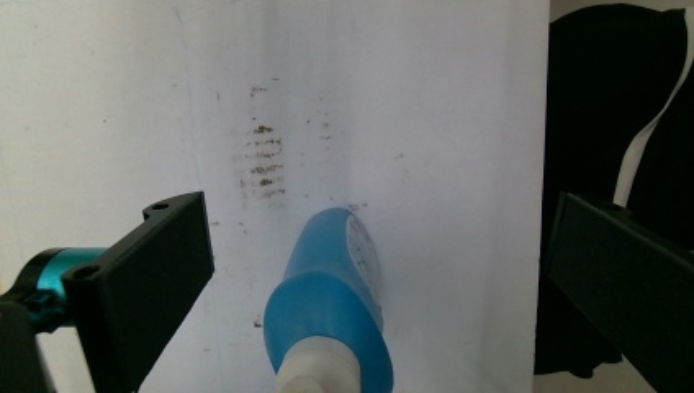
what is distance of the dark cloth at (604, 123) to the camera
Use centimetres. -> 37.6
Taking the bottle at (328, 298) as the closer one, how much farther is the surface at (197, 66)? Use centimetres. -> 15.1
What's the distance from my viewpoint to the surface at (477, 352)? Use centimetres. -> 33.2
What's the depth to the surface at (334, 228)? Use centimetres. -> 25.4
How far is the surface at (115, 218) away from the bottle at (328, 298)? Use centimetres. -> 27.2
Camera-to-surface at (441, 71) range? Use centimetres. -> 29.9
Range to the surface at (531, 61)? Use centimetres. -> 29.5
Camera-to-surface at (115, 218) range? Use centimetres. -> 33.0
